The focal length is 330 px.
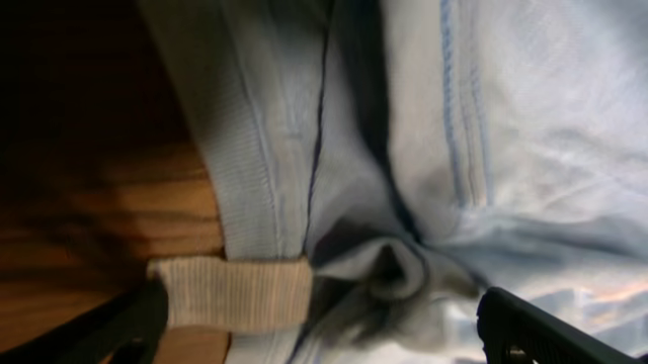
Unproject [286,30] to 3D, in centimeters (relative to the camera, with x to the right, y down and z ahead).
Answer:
(-0.9, -3.4, 7.3)

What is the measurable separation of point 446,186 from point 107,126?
0.287 ft

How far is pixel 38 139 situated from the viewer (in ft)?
0.232

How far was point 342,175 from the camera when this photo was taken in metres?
0.094

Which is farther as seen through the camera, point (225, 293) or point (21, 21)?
point (225, 293)

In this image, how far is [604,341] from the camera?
15.8 centimetres

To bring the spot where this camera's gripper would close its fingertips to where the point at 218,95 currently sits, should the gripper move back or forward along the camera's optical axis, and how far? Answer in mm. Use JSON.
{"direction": "back", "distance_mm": 19}

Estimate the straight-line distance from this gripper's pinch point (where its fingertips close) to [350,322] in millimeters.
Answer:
14

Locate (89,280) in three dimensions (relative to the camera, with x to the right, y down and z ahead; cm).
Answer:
(-6.4, 2.7, 8.9)

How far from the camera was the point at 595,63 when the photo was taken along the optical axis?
0.302 ft

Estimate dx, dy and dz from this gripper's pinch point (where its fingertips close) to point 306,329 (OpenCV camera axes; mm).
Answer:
(-6, 19, 23)

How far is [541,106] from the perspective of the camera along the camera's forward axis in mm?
95

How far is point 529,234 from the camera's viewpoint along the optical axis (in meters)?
0.118

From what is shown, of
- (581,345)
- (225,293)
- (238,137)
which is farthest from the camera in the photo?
(225,293)

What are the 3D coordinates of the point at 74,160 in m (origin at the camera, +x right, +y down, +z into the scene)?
(-0.057, -0.005, 0.074)

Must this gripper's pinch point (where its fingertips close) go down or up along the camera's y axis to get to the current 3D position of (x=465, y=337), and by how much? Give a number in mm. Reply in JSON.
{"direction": "down", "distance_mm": 21}

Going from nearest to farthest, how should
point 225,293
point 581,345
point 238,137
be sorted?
point 581,345 → point 238,137 → point 225,293

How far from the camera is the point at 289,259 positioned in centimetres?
10.3

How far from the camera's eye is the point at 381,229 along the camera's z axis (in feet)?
0.342

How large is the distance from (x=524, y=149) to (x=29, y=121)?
126 millimetres

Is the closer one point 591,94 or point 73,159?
point 73,159

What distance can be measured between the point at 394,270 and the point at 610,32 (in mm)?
88

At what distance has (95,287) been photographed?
9.0 cm

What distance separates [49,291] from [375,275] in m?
0.089

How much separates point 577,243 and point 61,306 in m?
0.176

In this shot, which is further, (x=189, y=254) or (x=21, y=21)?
(x=189, y=254)
